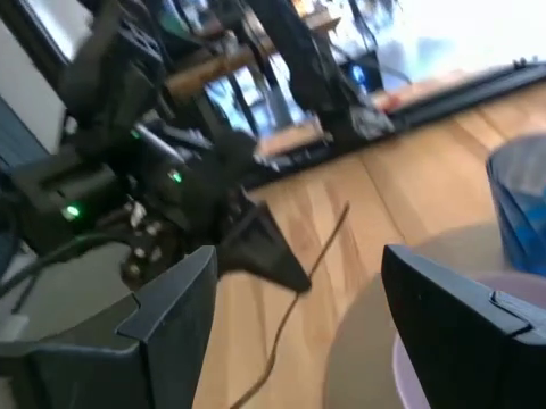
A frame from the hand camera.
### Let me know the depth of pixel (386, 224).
48.4 centimetres

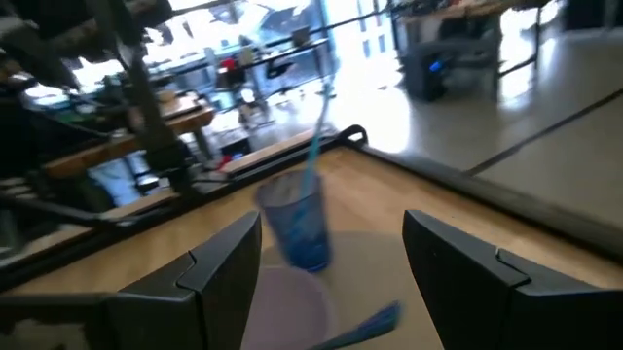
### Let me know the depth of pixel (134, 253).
56.0 centimetres

